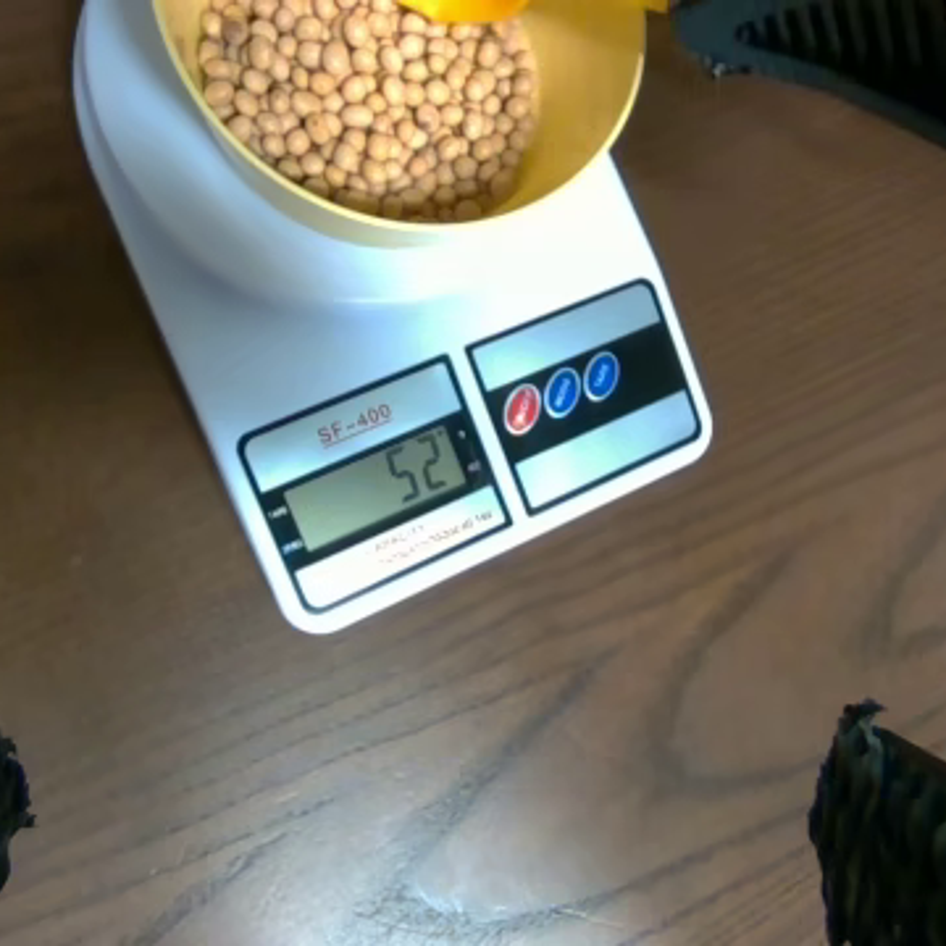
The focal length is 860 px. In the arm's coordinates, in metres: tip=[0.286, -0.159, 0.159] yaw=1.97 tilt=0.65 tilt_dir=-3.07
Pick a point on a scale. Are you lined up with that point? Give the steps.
Scale: pixel (445, 390)
Going straight down, the gripper lands at: (288, 667)
Error right in the image ≈ 0.041 m
Error up in the image ≈ 0.082 m
Image right, in the arm's axes = (cos(yaw), sin(yaw)) = (cos(1.97), sin(1.97)) = (-0.389, 0.921)
Image up, in the arm's axes = (-sin(yaw), cos(yaw)) = (-0.921, -0.389)
Move = error right × image right + error up × image up = 0.041 × (-0.389, 0.921) + 0.082 × (-0.921, -0.389) = (-0.091, 0.006) m
New position = tip + move = (0.286, -0.159) + (-0.091, 0.006) = (0.195, -0.153) m
Distance to move = √((-0.091)² + 0.006²) = 0.091 m
Lined up (within 0.02 m)? 0.091 ≥ 0.02, so no
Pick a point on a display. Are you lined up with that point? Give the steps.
Display: pixel (403, 474)
Going straight down, the gripper lands at: (288, 667)
Error right in the image ≈ 0.029 m
Error up in the image ≈ 0.057 m
Image right, in the arm's axes = (cos(yaw), sin(yaw)) = (cos(1.97), sin(1.97)) = (-0.389, 0.921)
Image up, in the arm's axes = (-sin(yaw), cos(yaw)) = (-0.921, -0.389)
Move = error right × image right + error up × image up = 0.029 × (-0.389, 0.921) + 0.057 × (-0.921, -0.389) = (-0.064, 0.005) m
New position = tip + move = (0.286, -0.159) + (-0.064, 0.005) = (0.222, -0.154) m
Distance to move = √((-0.064)² + 0.005²) = 0.064 m
Lined up (within 0.02 m)? 0.064 ≥ 0.02, so no
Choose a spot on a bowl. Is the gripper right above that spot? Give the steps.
Bowl: pixel (589, 61)
Going straight down, the gripper lands at: (288, 667)
Error right in the image ≈ 0.067 m
Error up in the image ≈ 0.162 m
Image right, in the arm's axes = (cos(yaw), sin(yaw)) = (cos(1.97), sin(1.97)) = (-0.389, 0.921)
Image up, in the arm's axes = (-sin(yaw), cos(yaw)) = (-0.921, -0.389)
Move = error right × image right + error up × image up = 0.067 × (-0.389, 0.921) + 0.162 × (-0.921, -0.389) = (-0.175, -0.001) m
New position = tip + move = (0.286, -0.159) + (-0.175, -0.001) = (0.111, -0.160) m
Distance to move = √((-0.175)² + (-0.001)²) = 0.175 m
Lined up (within 0.02 m)? 0.175 ≥ 0.02, so no
